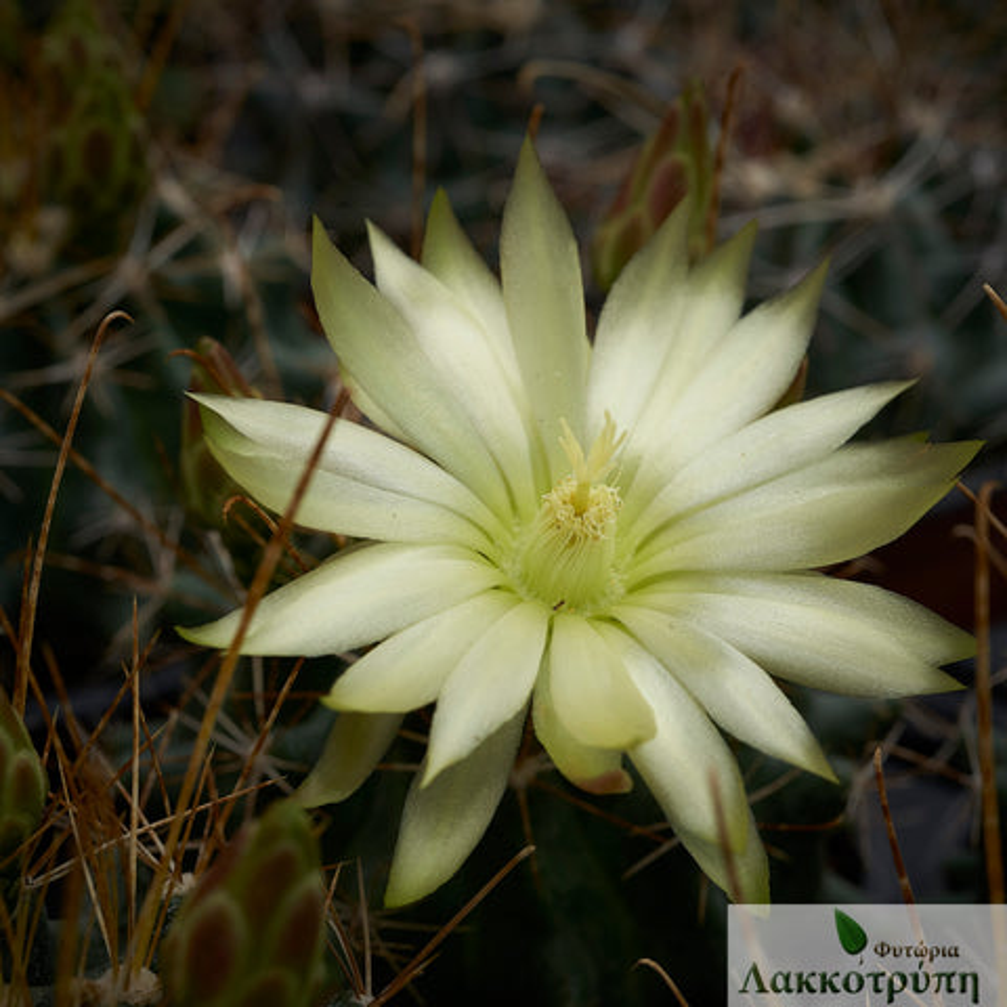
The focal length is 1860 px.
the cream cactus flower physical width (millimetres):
47
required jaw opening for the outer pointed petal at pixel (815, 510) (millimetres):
6
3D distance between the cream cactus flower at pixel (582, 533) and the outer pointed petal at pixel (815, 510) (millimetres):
14
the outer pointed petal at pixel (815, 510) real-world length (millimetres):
22
